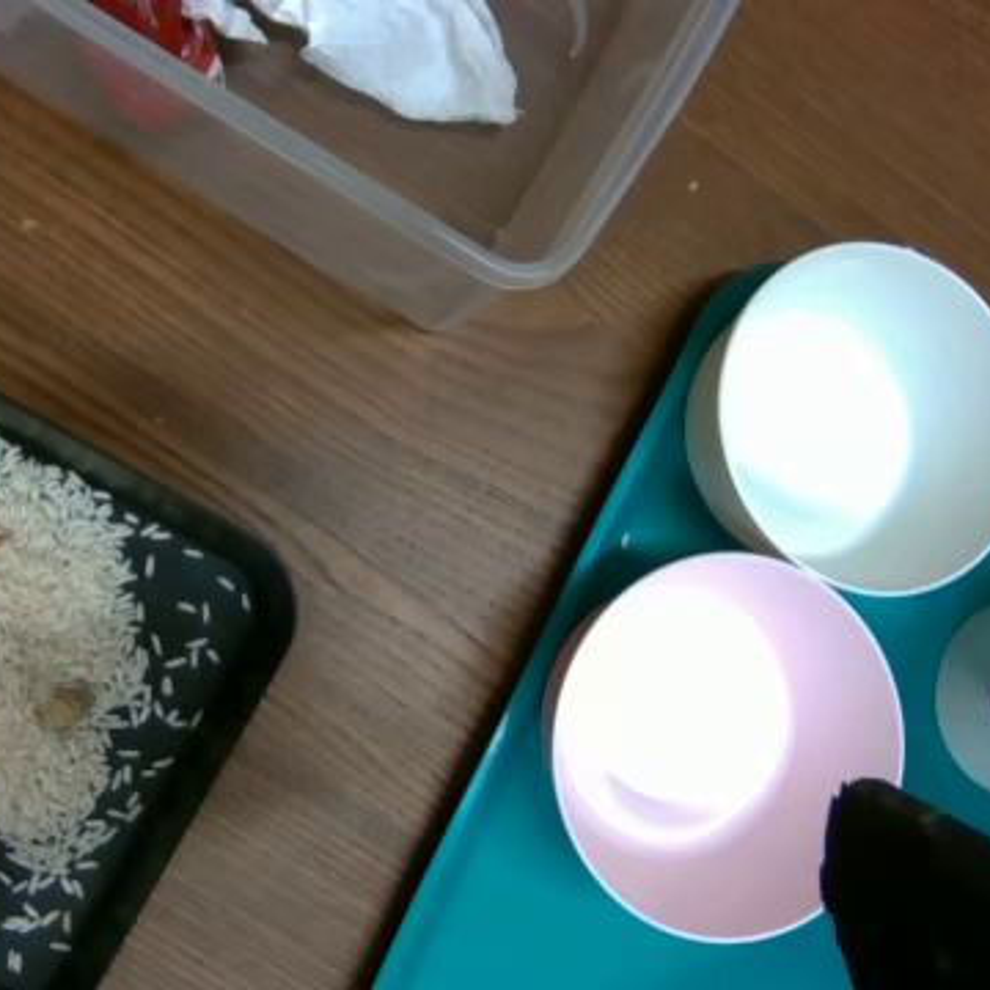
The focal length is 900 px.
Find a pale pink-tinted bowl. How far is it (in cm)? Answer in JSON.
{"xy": [710, 867], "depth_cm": 30.8}
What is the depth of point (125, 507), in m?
0.290
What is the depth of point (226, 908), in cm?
29.2
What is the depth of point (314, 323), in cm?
31.4
